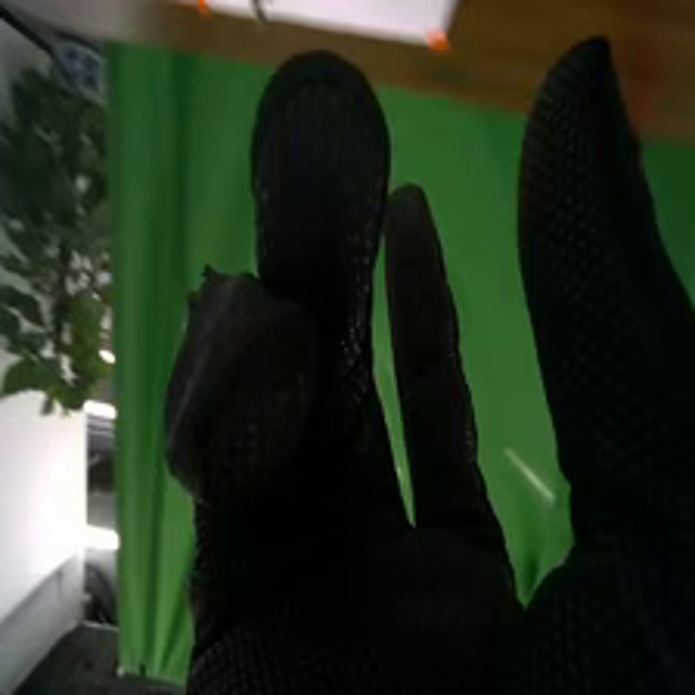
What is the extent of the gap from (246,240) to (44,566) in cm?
261.9

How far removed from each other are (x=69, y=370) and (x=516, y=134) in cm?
286.9

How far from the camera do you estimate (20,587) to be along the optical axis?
2422 millimetres

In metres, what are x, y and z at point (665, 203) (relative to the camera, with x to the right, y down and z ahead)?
(0.937, -0.238, 1.035)

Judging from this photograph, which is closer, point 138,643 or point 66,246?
point 138,643

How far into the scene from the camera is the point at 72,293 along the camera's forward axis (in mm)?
2431

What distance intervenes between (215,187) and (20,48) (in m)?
1.961

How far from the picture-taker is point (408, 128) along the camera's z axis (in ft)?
3.675

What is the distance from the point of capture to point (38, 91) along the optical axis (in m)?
2.247

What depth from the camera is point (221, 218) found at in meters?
1.240

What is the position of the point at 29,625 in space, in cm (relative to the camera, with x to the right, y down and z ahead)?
(-226.3, 111.0, 245.5)

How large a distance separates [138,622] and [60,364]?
1705 millimetres

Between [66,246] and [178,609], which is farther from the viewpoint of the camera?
[66,246]

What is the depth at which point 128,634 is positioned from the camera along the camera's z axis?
1324 mm

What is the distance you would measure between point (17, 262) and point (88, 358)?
20.08 inches

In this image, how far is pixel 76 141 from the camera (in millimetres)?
2348

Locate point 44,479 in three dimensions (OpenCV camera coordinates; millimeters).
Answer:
(-2261, 559, 2568)

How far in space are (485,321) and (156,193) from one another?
1.169 metres

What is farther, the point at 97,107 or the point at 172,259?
the point at 97,107

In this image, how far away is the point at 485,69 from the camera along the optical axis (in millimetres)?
258

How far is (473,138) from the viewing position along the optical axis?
1110 mm
